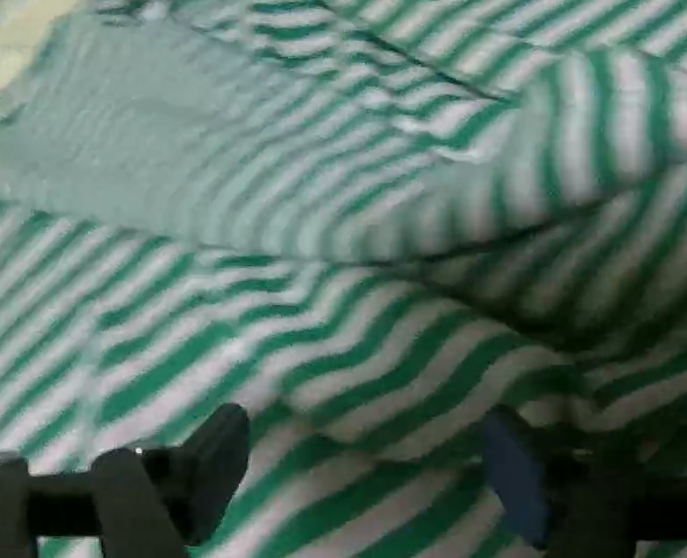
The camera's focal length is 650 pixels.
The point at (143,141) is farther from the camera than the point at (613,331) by 8 cm.
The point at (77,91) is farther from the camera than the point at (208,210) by 6 cm.
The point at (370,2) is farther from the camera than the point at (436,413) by 9 cm.
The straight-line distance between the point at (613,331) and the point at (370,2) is 18 cm.
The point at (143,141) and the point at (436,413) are 16 cm apart.
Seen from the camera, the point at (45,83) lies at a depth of 31 cm.
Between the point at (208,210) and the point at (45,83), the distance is 16 cm.
